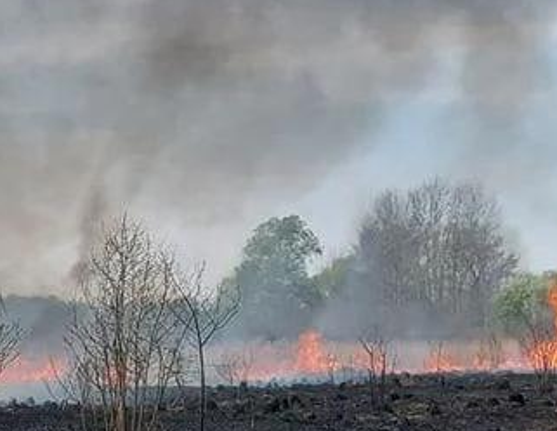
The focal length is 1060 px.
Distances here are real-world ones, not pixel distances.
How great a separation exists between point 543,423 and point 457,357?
46084mm

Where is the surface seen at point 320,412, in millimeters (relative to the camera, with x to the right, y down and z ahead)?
(1216, 5745, 30969)

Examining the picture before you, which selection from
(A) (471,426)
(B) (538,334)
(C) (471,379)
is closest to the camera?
(A) (471,426)

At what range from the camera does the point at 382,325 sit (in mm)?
77856

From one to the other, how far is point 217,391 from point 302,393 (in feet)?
20.2

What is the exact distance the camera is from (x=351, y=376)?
63.3 metres

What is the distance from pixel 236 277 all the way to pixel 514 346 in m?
20.1

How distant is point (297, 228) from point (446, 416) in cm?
5191

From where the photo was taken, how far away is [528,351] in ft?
201

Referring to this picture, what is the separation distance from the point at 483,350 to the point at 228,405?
39.6 m

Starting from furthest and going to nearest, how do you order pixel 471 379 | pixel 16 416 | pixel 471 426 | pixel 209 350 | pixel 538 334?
pixel 209 350
pixel 538 334
pixel 471 379
pixel 16 416
pixel 471 426

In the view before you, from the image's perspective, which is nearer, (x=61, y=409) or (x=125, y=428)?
(x=125, y=428)

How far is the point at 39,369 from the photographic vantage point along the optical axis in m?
64.5

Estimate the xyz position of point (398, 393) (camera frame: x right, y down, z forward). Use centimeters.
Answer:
(414, 617, 3705)

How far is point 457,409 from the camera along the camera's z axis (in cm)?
3103

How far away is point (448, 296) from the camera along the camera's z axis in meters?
81.1

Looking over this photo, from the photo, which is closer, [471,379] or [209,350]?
[471,379]

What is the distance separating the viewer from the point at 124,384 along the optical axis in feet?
50.5

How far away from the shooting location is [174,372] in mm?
17427

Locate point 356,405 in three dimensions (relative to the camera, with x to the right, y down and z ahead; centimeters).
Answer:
(245, 597, 3342)

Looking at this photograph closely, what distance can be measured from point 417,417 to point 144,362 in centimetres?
1421

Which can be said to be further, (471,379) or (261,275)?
(261,275)

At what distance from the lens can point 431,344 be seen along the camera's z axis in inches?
2925
